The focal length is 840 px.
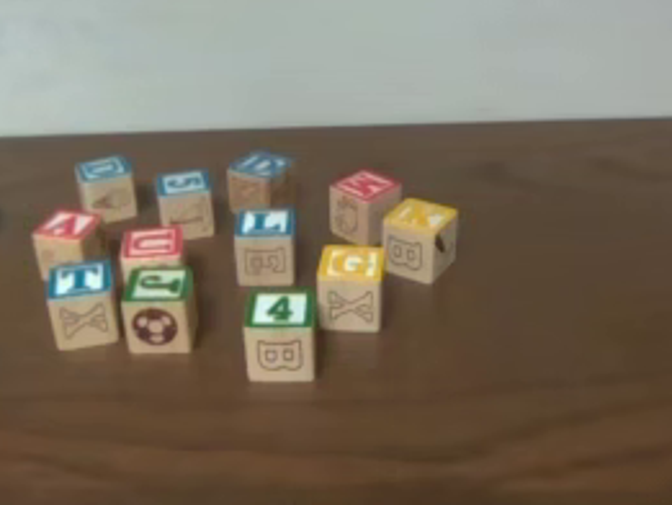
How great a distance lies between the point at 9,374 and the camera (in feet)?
1.248

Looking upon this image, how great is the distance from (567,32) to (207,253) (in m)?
0.305

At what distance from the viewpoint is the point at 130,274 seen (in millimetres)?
398

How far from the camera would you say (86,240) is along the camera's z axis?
0.432m

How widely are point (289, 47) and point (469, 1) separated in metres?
0.128

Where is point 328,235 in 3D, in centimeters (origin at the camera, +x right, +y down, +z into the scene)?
(-0.6, -1.0, 48.8)

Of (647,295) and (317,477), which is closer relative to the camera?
(317,477)

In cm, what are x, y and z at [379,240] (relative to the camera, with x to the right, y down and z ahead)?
(2.3, -0.6, 47.1)

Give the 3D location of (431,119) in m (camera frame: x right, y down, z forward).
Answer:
(0.069, -0.098, 0.626)

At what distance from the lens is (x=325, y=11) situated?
582 mm

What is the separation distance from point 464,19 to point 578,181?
140 millimetres

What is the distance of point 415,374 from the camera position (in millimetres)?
381

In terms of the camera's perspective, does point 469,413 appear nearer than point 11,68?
Yes

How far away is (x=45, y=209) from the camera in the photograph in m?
0.519

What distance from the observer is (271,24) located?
23.09 inches

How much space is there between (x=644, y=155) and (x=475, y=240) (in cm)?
16.6

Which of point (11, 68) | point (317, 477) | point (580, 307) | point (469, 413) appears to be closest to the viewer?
point (317, 477)

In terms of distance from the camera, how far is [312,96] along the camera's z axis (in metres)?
0.614

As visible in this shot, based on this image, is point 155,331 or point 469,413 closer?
point 469,413

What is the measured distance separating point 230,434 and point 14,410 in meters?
0.099

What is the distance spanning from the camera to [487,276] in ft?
1.477

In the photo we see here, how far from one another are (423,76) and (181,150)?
0.182 metres

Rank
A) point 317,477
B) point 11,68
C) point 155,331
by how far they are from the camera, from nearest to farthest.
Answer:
1. point 317,477
2. point 155,331
3. point 11,68
